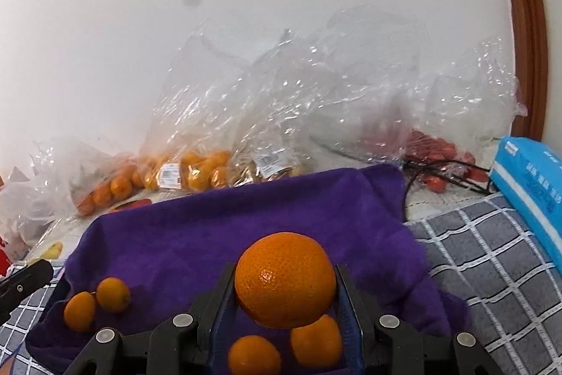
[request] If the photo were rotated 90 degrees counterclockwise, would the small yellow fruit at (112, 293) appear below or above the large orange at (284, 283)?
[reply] below
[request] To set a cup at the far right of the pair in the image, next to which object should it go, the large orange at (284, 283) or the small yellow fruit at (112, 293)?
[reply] the large orange
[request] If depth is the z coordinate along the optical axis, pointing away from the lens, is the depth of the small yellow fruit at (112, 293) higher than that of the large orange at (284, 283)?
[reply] yes
